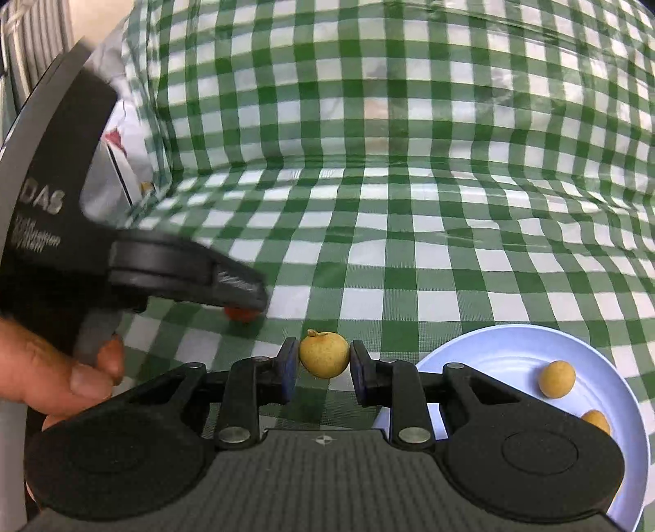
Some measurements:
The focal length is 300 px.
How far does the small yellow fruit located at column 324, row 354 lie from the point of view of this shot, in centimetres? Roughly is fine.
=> 13 centimetres
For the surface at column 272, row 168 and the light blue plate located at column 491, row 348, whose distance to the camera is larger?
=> the surface at column 272, row 168
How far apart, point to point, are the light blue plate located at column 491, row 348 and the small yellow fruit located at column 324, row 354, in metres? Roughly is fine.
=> 0.12 metres
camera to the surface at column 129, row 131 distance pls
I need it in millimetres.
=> 371 millimetres
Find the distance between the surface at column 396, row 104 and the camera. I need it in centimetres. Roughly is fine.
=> 37 centimetres
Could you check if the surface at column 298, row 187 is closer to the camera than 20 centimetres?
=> no
